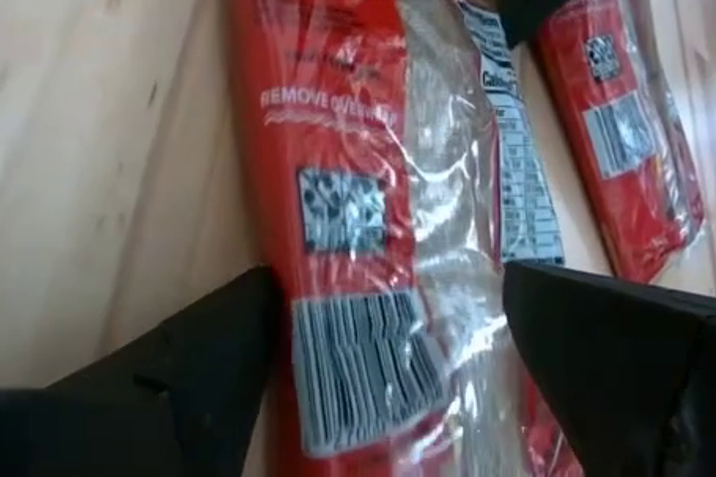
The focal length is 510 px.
The spot occupied by the popcorn bag located at <364, 114> is where the nutrition label located at <532, 240> needs to end up; what move in the camera's left/right, up/down and forward/back directions gets it there?
A. left 4.7 cm, then up 2.9 cm, then back 3.0 cm
B. right 4.7 cm, then up 2.9 cm, then back 3.0 cm
C. left 4.7 cm, then down 2.9 cm, then back 3.0 cm
D. right 4.7 cm, then down 2.9 cm, then back 3.0 cm
Answer: A. left 4.7 cm, then up 2.9 cm, then back 3.0 cm
In the photo, is the nutrition label further right or further left than the barcode strip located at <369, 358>?
A. right
B. left
Answer: A. right
Vertical direction only, in the image: which way is the nutrition label from the barcode strip, up or down?
A. down
B. up
Answer: B. up
